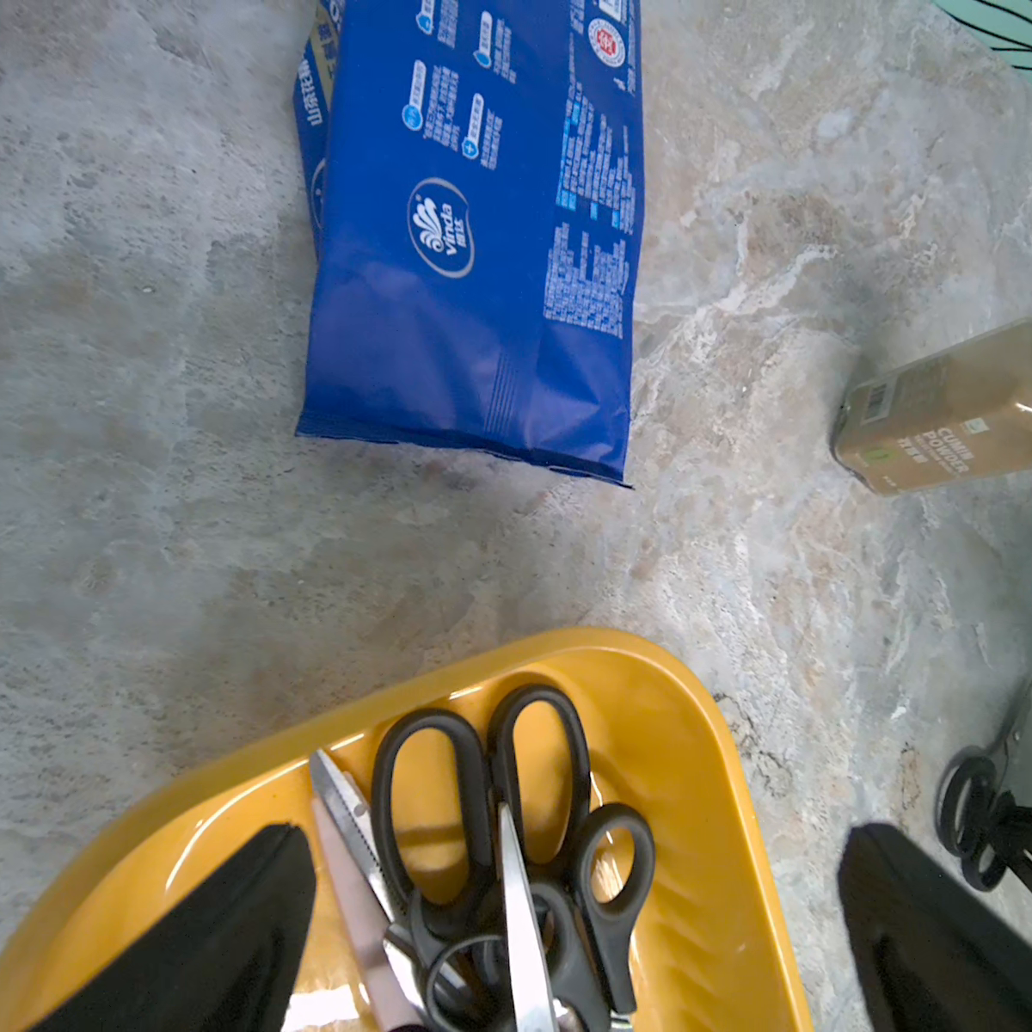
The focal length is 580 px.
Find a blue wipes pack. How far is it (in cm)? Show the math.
Location: (469, 119)
Edges: (316, 241), (639, 241)
Size in the image = 639 - 316 = 323 px
Physical size ≈ 10.9 cm
Depth = focal length × physical size / size in the image = 580 × 10.9 / 323 = 19.6 cm
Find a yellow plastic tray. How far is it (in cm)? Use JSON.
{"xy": [716, 976], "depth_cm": 18.4}
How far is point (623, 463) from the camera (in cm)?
21.1
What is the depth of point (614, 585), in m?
0.225
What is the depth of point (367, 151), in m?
0.166
